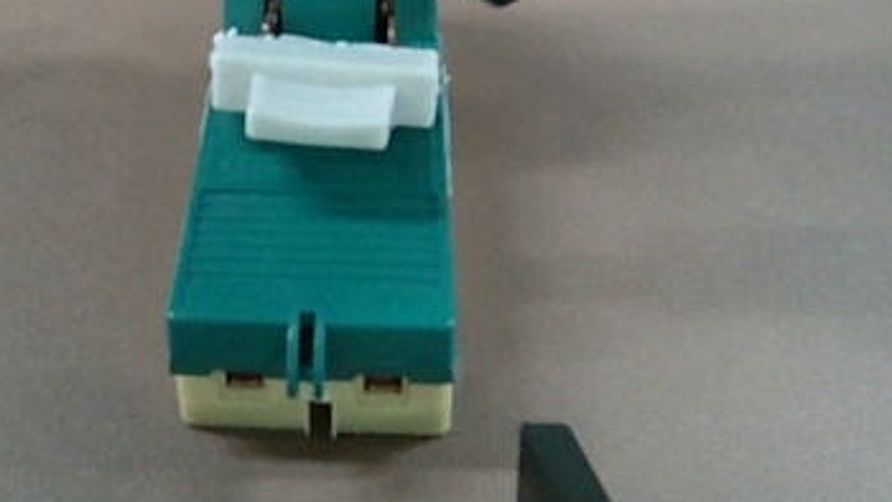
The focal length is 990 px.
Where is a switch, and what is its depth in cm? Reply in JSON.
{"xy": [319, 233], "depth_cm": 15.9}
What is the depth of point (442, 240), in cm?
15.7
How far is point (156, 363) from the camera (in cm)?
17.6
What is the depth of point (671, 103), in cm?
22.8
